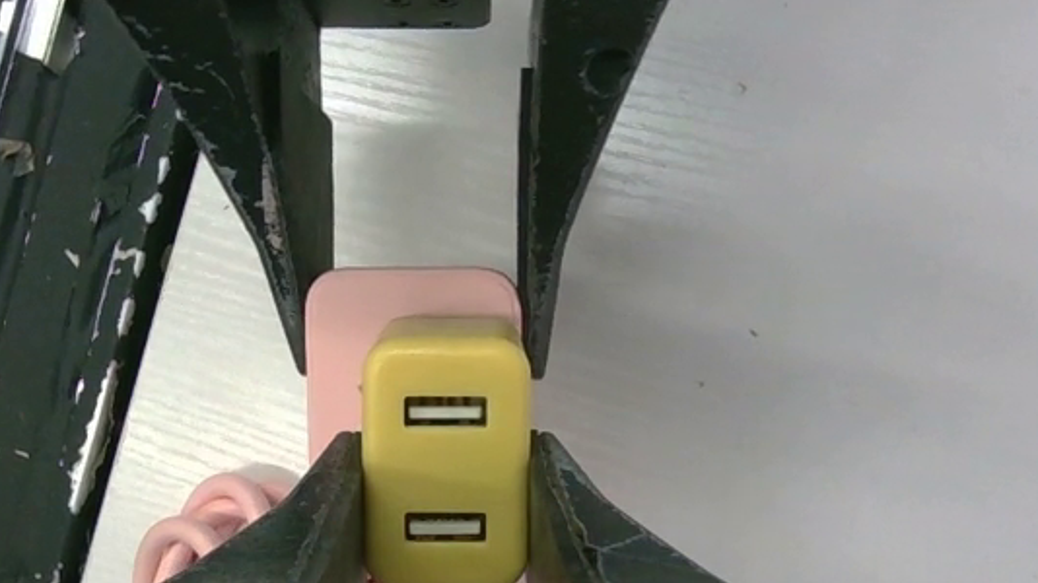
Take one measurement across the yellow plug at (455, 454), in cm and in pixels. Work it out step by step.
Real size ~ 2.5 cm
Edge pixels: (362, 454), (527, 454)
Size in the image = 527 - 362 = 165 px
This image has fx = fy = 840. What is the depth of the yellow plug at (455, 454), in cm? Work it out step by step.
Depth = focal length * real size / size in the image = 840 * 2.5 / 165 = 12.7 cm
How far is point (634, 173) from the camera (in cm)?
24.1
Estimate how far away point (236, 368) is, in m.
0.250
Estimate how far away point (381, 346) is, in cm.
12.8
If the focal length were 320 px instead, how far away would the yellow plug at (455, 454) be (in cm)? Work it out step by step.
Depth = focal length * real size / size in the image = 320 * 2.5 / 165 = 4.8 cm
